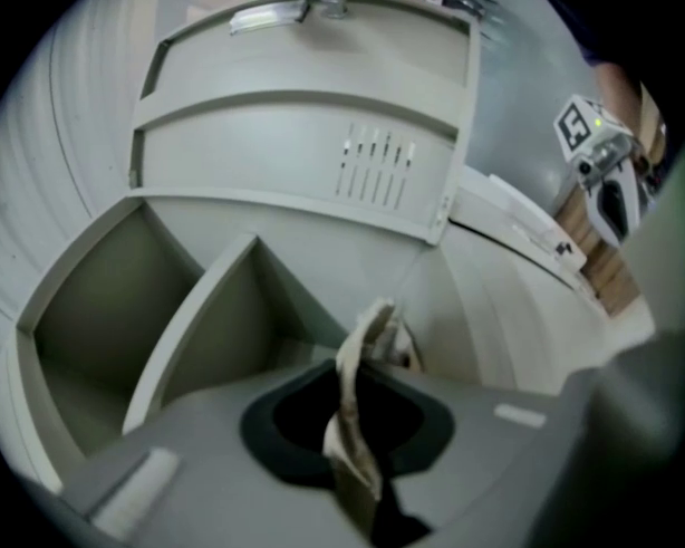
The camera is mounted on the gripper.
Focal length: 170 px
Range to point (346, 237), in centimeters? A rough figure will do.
18 centimeters, roughly.

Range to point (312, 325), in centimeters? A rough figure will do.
34 centimeters, roughly.

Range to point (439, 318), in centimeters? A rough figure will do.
12 centimeters, roughly.

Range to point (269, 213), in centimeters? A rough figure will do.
17 centimeters, roughly.

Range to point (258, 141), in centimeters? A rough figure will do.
12 centimeters, roughly.

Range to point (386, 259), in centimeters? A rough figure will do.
19 centimeters, roughly.

